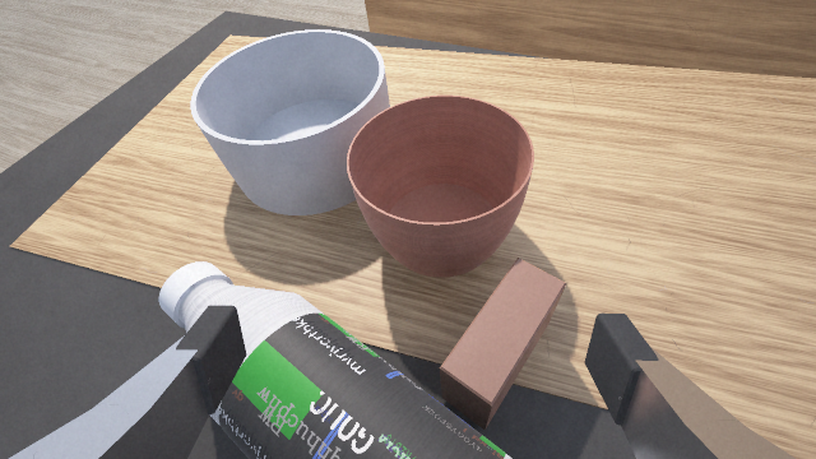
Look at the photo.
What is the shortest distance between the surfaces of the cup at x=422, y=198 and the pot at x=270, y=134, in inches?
0.5
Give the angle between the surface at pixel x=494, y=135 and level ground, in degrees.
86
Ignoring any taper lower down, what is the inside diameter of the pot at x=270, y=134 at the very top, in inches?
4.4
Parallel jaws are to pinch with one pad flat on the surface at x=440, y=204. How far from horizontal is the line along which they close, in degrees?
90
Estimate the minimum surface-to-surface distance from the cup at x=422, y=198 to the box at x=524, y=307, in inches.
0.6
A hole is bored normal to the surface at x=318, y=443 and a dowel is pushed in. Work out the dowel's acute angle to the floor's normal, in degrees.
17
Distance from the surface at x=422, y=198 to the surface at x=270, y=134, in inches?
5.1
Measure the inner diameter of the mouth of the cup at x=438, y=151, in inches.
3.4
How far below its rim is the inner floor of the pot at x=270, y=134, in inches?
2.1
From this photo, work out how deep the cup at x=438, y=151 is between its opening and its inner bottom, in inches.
2.3
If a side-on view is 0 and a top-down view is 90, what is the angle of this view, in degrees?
53
